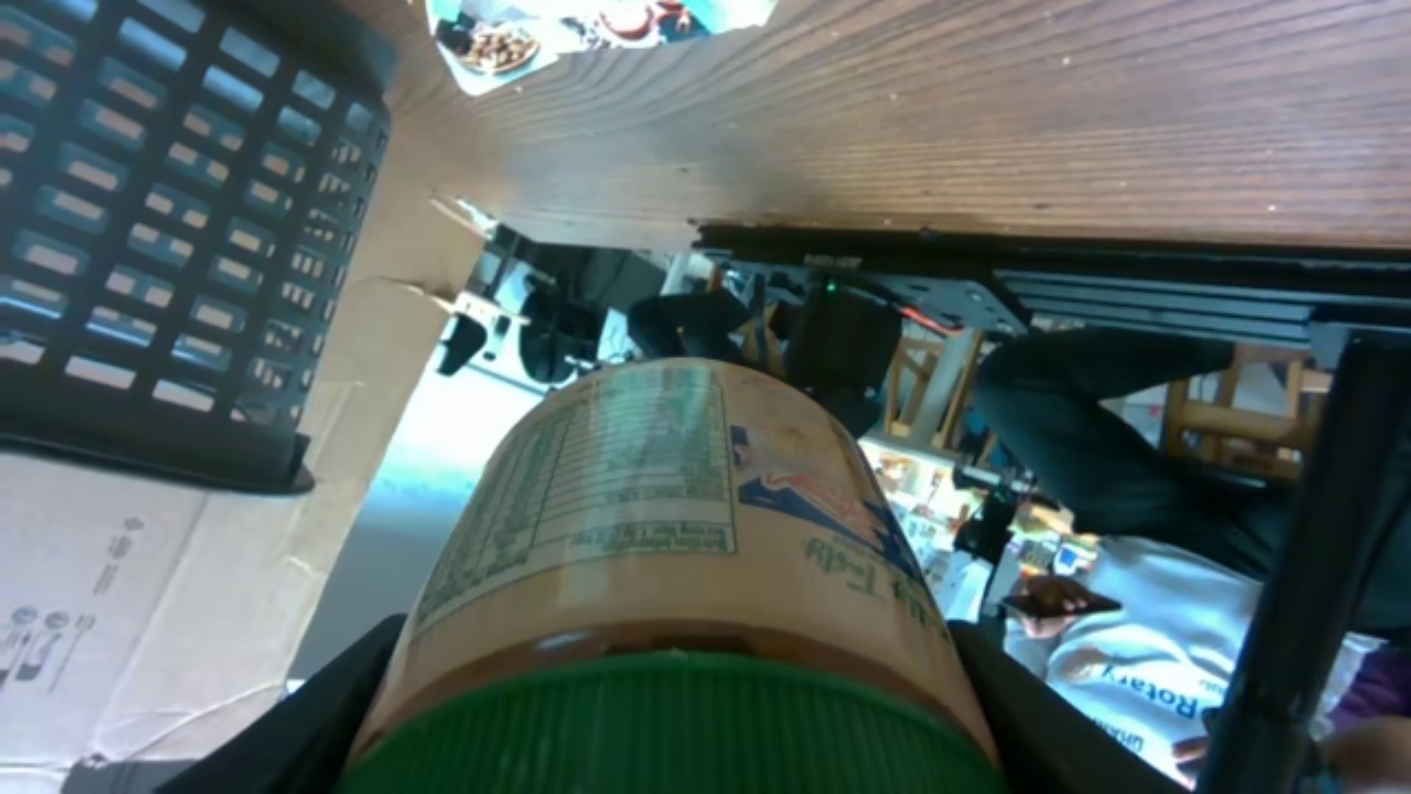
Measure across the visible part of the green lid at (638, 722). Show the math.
Real size ≈ 5.0 cm
Opposite edges: (408, 722), (944, 722)
Size in pixels = 944 - 408 = 536 px
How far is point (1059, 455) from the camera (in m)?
1.231
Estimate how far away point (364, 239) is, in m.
0.767
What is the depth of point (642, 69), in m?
0.346
